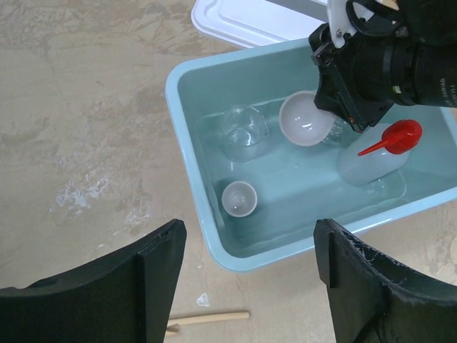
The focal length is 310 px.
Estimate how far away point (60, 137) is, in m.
0.412
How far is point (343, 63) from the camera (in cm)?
24.4
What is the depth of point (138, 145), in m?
0.425
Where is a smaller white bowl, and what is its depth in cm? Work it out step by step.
Pixel: (239, 198)
Edges: (221, 199), (257, 199)
Apparent size = 257 - 221 = 36 px
True size ~ 4.5 cm
Distance = focal length * true size / apparent size = 310 * 4.5 / 36 = 38.8 cm
